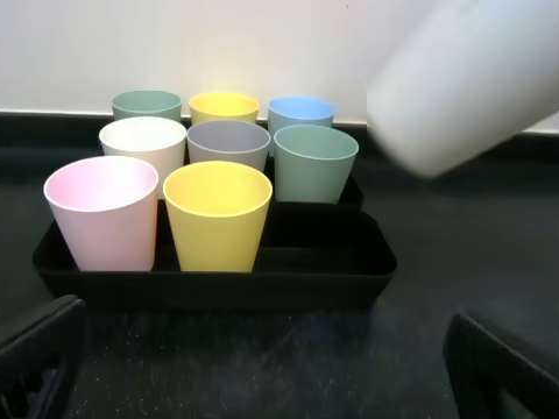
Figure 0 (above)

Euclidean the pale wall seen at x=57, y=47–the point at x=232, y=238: 35.5 centimetres
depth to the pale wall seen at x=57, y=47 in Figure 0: 42.0 centimetres
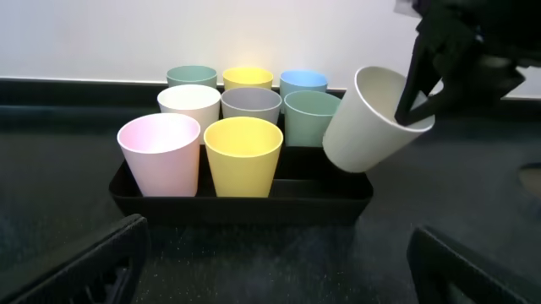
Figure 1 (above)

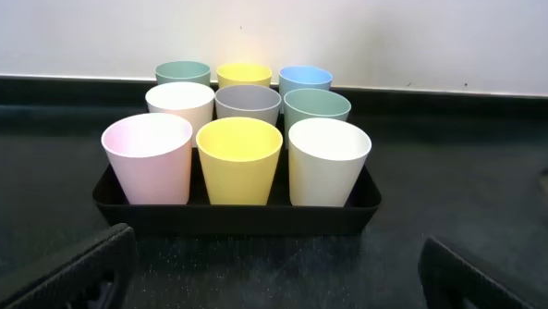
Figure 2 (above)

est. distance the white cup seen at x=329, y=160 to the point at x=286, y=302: 11.7 centimetres
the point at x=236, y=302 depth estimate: 23.0 centimetres
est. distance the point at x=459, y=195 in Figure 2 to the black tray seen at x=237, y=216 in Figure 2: 27.2 centimetres
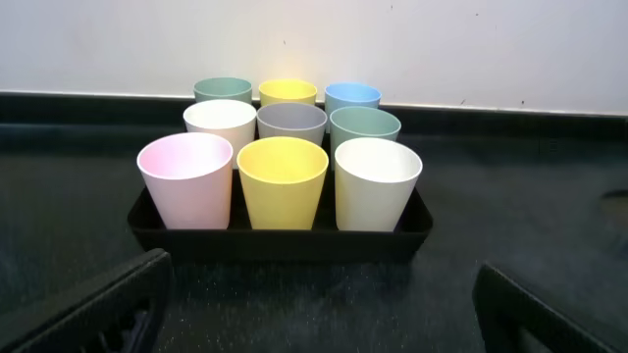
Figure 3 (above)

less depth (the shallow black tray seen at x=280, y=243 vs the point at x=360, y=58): The shallow black tray seen at x=280, y=243
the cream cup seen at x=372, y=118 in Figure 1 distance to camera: 21.2 centimetres
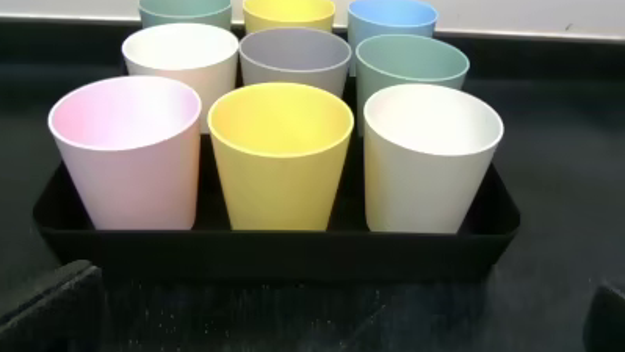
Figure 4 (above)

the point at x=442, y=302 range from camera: 28.6 centimetres
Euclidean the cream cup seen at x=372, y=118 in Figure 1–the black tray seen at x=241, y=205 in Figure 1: 14.1 centimetres
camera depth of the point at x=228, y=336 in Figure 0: 26.5 centimetres
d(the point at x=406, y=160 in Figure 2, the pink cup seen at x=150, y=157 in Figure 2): 33.5 centimetres
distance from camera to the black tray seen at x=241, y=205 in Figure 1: 26.4 centimetres
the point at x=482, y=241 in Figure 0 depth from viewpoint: 39.6 centimetres
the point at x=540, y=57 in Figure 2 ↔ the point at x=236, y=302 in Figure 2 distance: 60.8 centimetres
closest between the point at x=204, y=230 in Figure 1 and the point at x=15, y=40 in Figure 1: The point at x=204, y=230 in Figure 1
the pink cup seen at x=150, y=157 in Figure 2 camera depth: 23.4 centimetres
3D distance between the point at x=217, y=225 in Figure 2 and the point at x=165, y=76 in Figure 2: 22.8 centimetres
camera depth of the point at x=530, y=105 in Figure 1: 52.4 centimetres
